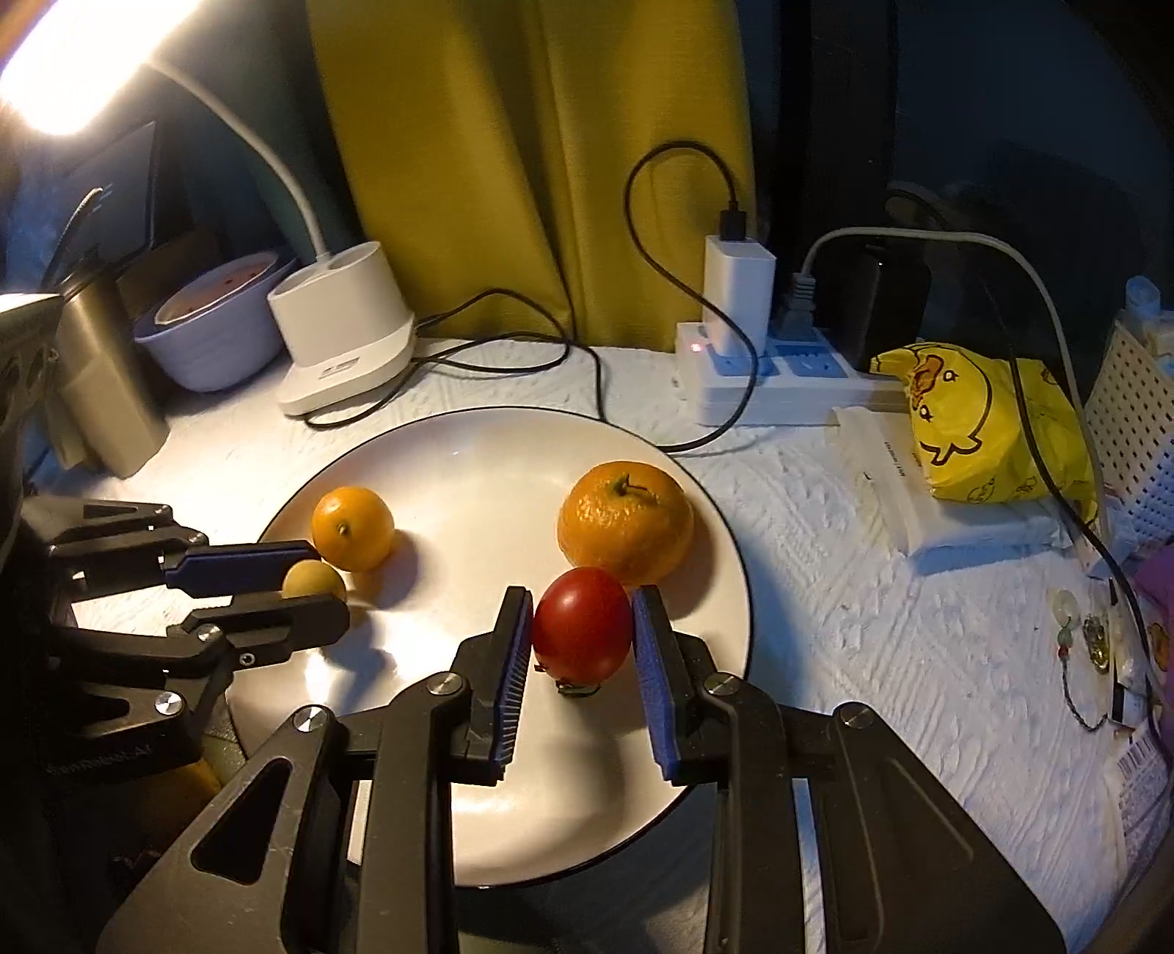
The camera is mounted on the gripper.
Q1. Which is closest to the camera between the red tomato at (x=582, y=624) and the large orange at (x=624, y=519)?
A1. the red tomato

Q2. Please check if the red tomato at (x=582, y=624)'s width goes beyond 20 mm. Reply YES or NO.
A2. YES

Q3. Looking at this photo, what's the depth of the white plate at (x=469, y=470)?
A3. about 18.8 cm

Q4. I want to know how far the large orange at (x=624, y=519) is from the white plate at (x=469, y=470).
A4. about 8.4 cm

